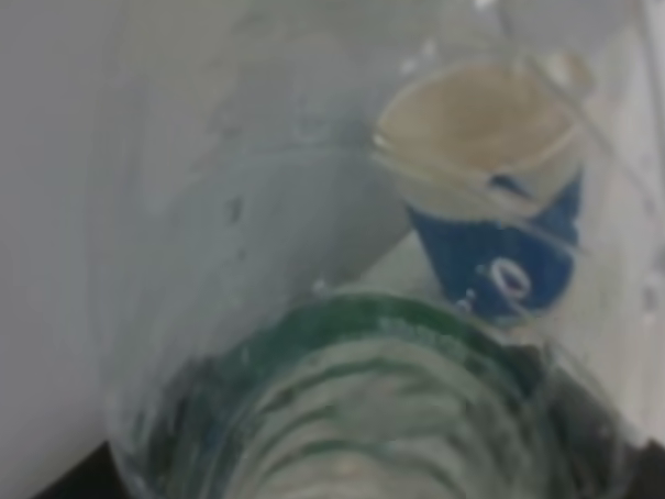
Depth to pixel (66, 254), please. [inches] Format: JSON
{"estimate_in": 11.5}
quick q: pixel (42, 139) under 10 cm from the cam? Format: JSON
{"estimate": false}
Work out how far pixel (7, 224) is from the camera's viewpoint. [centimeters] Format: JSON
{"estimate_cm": 27.4}
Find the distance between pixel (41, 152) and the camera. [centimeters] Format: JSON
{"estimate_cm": 27.6}
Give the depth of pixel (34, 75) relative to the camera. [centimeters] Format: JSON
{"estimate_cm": 26.7}
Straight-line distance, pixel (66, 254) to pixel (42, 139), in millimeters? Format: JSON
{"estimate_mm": 51}
